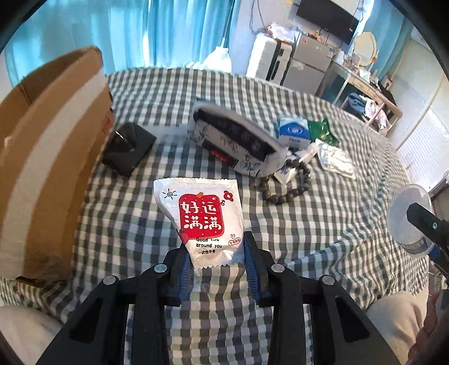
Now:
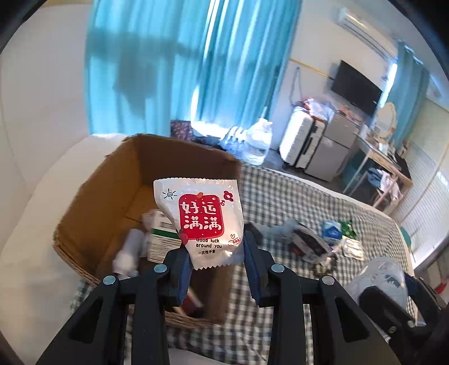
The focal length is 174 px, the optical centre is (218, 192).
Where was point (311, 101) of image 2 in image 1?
[274, 25]
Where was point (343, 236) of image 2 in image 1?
[316, 140]
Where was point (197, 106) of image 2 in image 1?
[149, 51]
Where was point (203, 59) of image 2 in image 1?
[148, 6]
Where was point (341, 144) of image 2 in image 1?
[314, 67]
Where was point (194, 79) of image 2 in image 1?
[140, 26]
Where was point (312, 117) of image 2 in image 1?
[276, 40]
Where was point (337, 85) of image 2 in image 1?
[303, 10]
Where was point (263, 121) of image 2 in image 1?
[219, 49]
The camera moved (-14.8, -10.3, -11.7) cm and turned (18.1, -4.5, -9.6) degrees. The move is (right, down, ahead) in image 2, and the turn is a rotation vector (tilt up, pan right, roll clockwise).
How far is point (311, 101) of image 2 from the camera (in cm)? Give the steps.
Same point in image 1: (274, 25)
Lens distortion: too large to triangulate
Depth by eye ≈ 139.4 cm
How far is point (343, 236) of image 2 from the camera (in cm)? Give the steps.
Same point in image 1: (316, 140)
Lens distortion: too large to triangulate
Depth by eye ≈ 39.6 cm
